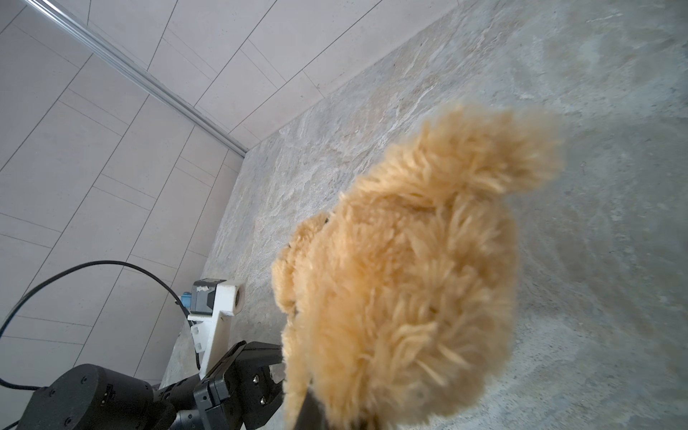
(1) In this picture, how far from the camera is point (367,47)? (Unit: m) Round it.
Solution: 0.52 m
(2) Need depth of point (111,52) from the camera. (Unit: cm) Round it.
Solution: 64 cm
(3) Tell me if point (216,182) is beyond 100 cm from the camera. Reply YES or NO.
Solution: NO
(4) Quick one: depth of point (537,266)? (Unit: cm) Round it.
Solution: 21 cm
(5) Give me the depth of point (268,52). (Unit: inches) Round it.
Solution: 23 in
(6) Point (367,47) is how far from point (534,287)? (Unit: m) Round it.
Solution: 0.53 m
